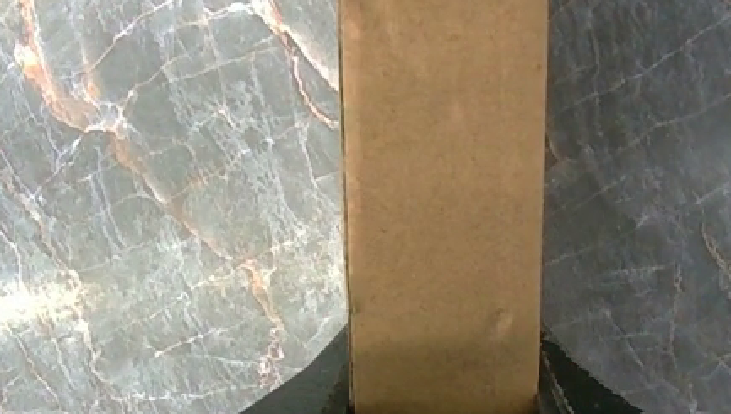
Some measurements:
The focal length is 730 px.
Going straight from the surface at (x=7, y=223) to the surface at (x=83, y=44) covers 2.2 inches.
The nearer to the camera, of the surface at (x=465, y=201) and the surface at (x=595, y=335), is the surface at (x=465, y=201).
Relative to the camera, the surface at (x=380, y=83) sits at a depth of 3.4 inches.
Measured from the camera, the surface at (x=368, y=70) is 3.4 inches away.
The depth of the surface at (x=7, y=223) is 8.3 inches.
